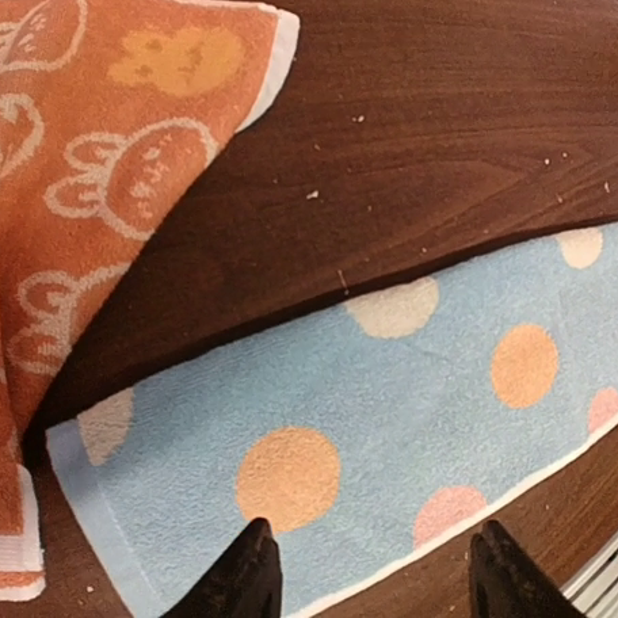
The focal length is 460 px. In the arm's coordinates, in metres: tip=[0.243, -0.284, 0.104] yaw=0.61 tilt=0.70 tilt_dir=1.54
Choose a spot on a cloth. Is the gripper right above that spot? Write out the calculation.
Cloth: at (373, 424)
Going straight down, the gripper lands at: (275, 463)
Error right in the picture ~ 0.043 m
Error up in the picture ~ 0.014 m
Picture right, in the arm's axes = (cos(yaw), sin(yaw)) = (cos(0.61), sin(0.61)) = (0.820, 0.573)
Picture up, in the arm's axes = (-sin(yaw), cos(yaw)) = (-0.573, 0.820)
Move = error right * picture right + error up * picture up = 0.043 * (0.820, 0.573) + 0.014 * (-0.573, 0.820) = (0.027, 0.036) m
Target = tip + move = (0.243, -0.284) + (0.027, 0.036) = (0.270, -0.248) m
Distance to move = sqrt(0.027**2 + 0.036**2) = 0.045 m
Lined up (within 0.02 m)? 0.045 >= 0.02, so no
